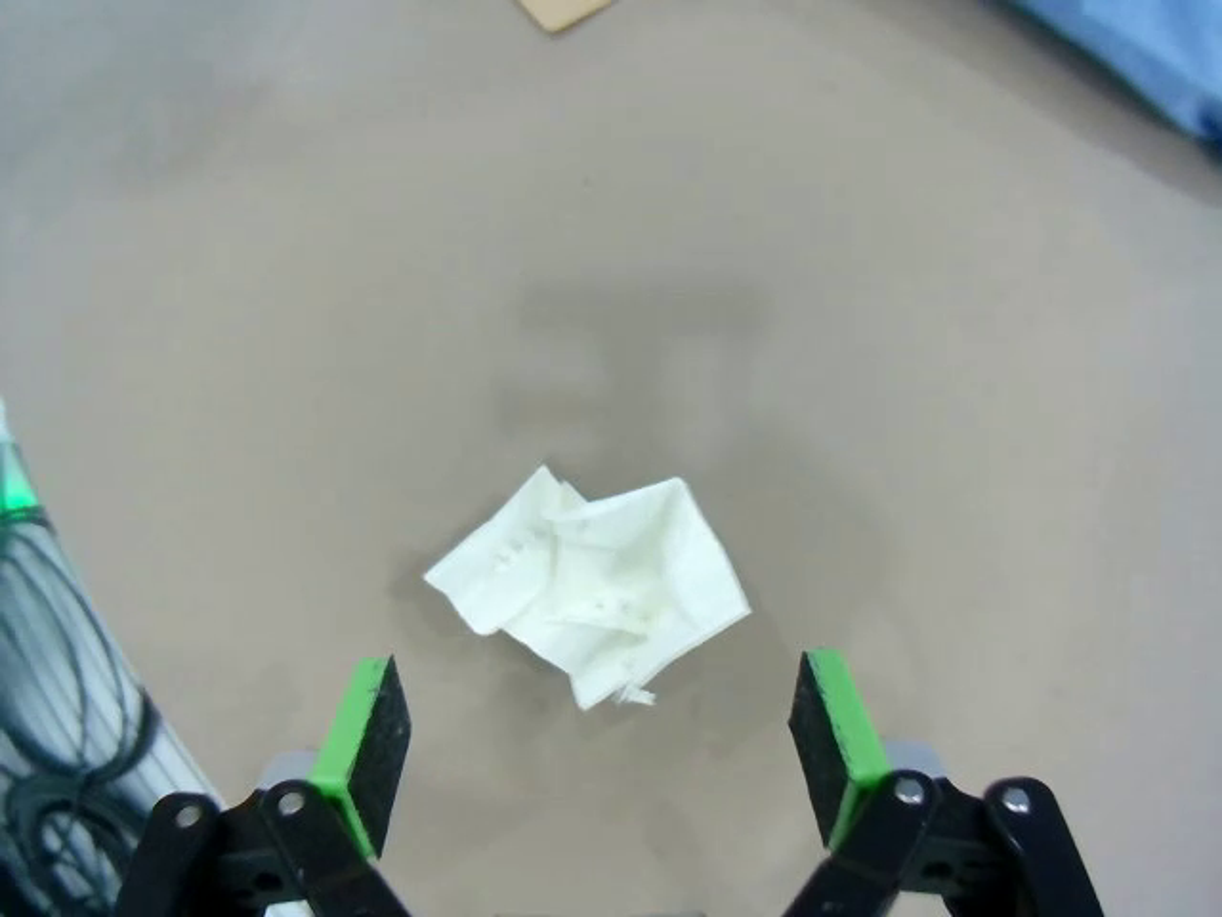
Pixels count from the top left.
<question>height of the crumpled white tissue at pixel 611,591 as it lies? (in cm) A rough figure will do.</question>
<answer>approx. 3 centimetres</answer>
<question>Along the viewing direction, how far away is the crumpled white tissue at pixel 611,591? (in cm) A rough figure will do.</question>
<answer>approx. 21 centimetres</answer>
